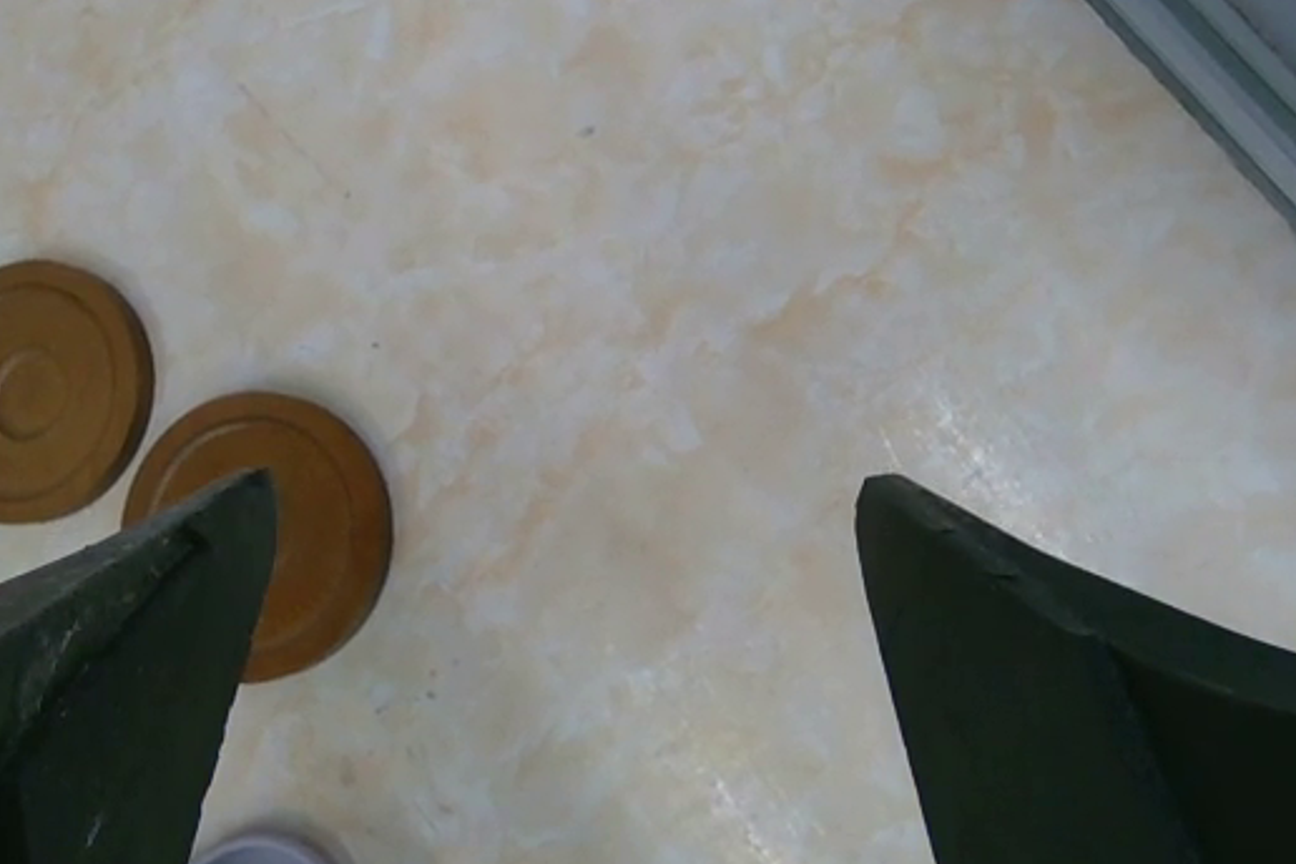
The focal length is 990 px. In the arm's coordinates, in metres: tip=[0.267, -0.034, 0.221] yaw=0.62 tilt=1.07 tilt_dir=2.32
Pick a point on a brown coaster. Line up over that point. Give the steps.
Brown coaster: pixel (33, 370)
Going straight down, the gripper lands at: (707, 514)
Error right in the picture: about -0.274 m
Error up in the picture: about 0.058 m
Picture right, in the arm's axes = (cos(yaw), sin(yaw)) = (cos(0.62), sin(0.62)) = (0.814, 0.581)
Picture up, in the arm's axes = (-sin(yaw), cos(yaw)) = (-0.581, 0.814)
Move = error right * picture right + error up * picture up = -0.274 * (0.814, 0.581) + 0.058 * (-0.581, 0.814) = (-0.257, -0.112) m
New position = tip + move = (0.267, -0.034) + (-0.257, -0.112) = (0.010, -0.146) m
Length of the move = sqrt((-0.257)^2 + (-0.112)^2) = 0.280 m
Lined up before the move (within 0.02 m)? 0.280 >= 0.02, so no
